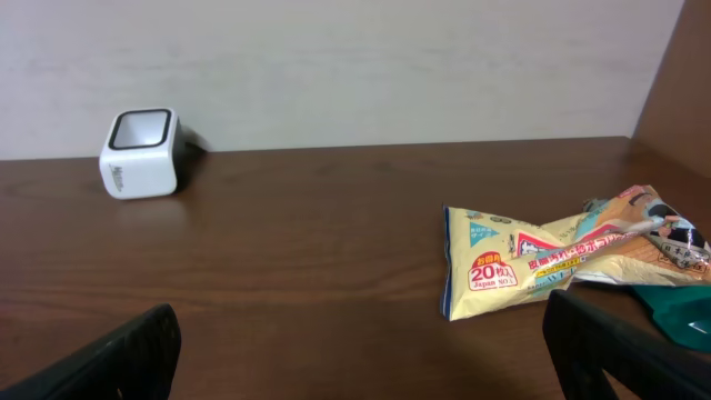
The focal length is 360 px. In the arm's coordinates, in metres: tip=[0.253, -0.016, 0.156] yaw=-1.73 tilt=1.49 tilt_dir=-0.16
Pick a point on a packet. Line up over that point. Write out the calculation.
Packet: at (556, 258)
Spot straight below the gripper: below the picture
Offset right in the picture ≈ 0.157 m
Offset up in the picture ≈ 0.157 m
Picture right, in the arm's axes = (cos(yaw), sin(yaw)) = (cos(-1.73), sin(-1.73)) = (-0.159, -0.987)
Picture up, in the arm's axes = (-sin(yaw), cos(yaw)) = (0.987, -0.159)
Move = offset right · picture right + offset up · picture up = 0.157 · (-0.159, -0.987) + 0.157 · (0.987, -0.159) = (0.130, -0.180) m
Target = tip + move = (0.253, -0.016) + (0.130, -0.180) = (0.383, -0.196) m
Distance to move = √(0.130² + (-0.180)²) = 0.222 m
Lined up already (within 0.02 m)? 0.222 ≥ 0.02, so no
